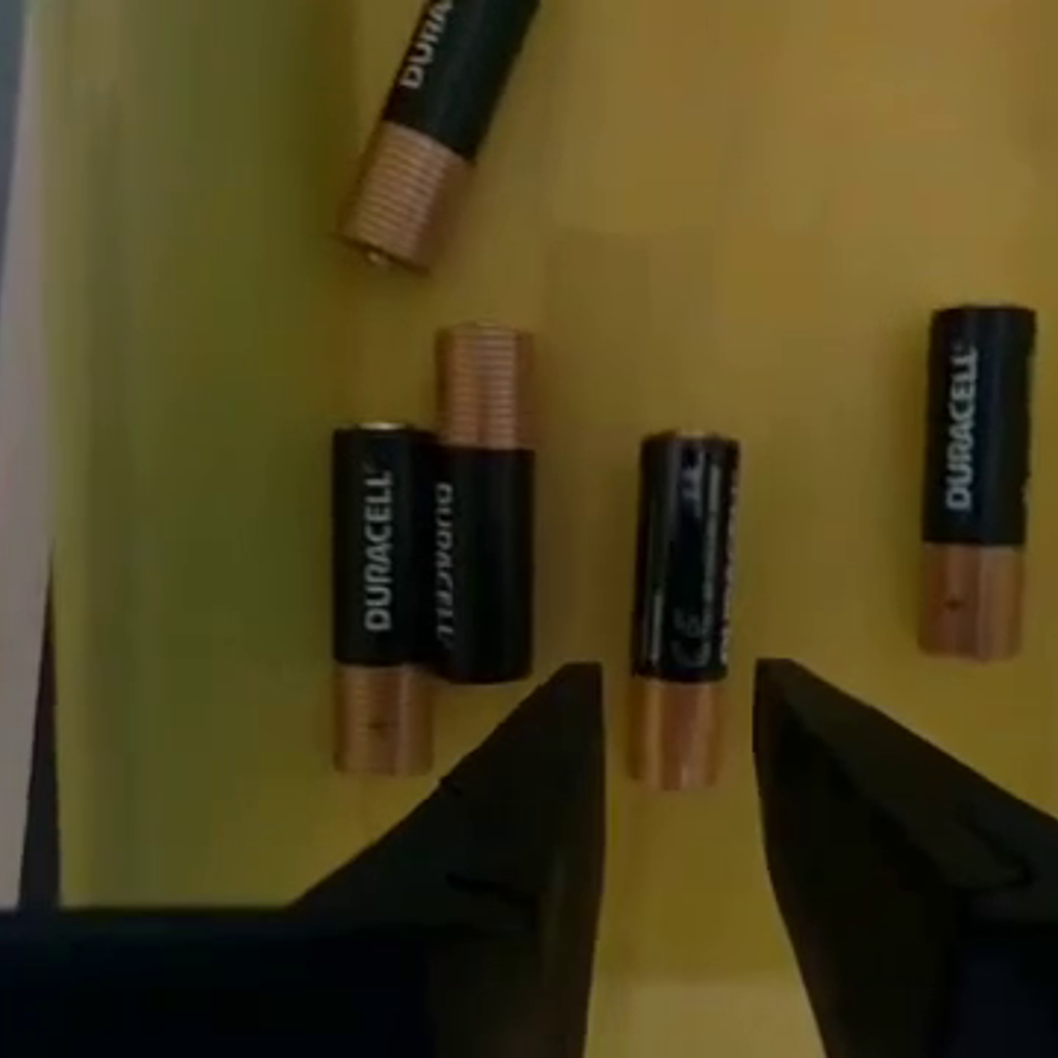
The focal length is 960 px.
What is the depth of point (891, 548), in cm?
14.0
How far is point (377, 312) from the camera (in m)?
0.134
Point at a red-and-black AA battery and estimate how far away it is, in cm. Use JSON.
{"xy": [689, 459], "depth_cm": 12.6}
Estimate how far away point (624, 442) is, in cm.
13.8
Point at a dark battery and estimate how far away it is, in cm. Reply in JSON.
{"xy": [486, 445], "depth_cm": 12.6}
